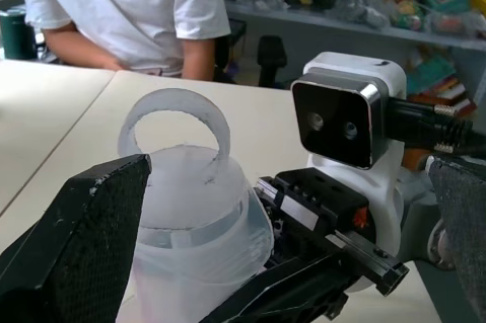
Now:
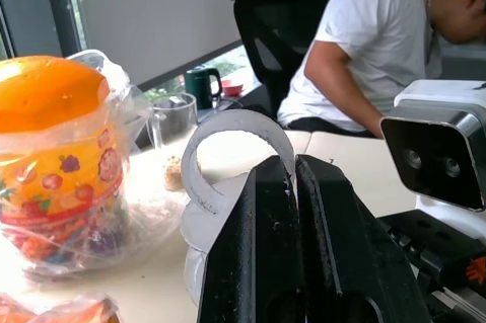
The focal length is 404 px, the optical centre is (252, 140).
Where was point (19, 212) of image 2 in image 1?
out of view
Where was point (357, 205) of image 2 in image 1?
on the gripper
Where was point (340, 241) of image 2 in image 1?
on the gripper
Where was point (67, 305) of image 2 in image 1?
out of view
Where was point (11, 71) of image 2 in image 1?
out of view
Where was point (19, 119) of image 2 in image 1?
out of view
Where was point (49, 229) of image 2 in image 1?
out of view
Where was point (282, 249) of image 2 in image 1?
on the gripper
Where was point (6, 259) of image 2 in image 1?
out of view
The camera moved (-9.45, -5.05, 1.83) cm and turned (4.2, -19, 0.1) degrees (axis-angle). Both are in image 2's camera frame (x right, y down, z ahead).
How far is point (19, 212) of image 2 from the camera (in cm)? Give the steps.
Match in image 1: out of view, so can't triangulate
Depth by eye ~ 36.1 cm
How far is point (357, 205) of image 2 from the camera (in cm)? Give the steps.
Match in image 1: it moves with the camera, so can't triangulate
Depth by eye ~ 7.5 cm
